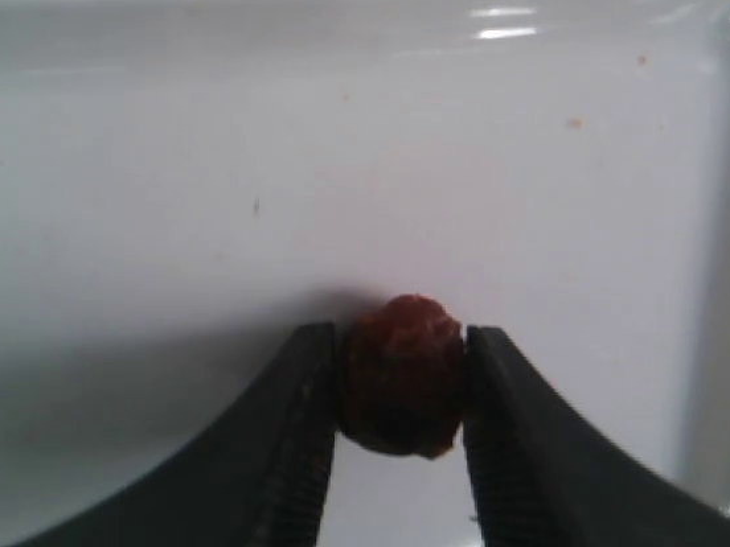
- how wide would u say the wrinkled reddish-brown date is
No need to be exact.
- Approximately 2 centimetres.
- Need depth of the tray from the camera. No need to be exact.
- The depth is 10 centimetres.
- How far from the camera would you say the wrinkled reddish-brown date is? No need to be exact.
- Its depth is about 11 centimetres.
